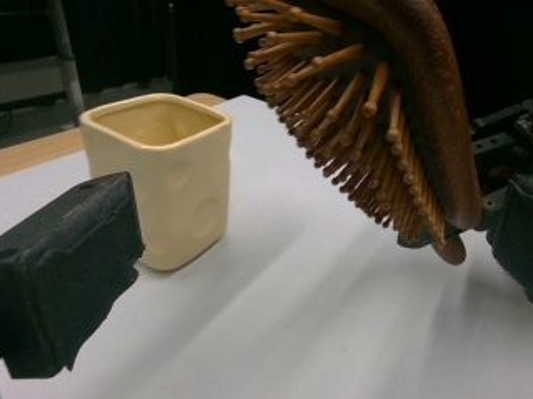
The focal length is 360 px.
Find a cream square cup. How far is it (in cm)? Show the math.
Location: (155, 135)
Opposite edges: (148, 96), (187, 263)
Span in pixels = √((187 − 148)² + (263 − 96)²) = 171 px
Real span ≈ 13.5 cm
Distance = focal length × real span / span in pixels = 360 × 13.5 / 171 = 28.4 cm
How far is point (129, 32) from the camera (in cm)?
217.8
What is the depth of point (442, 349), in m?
0.26
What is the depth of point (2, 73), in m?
1.43
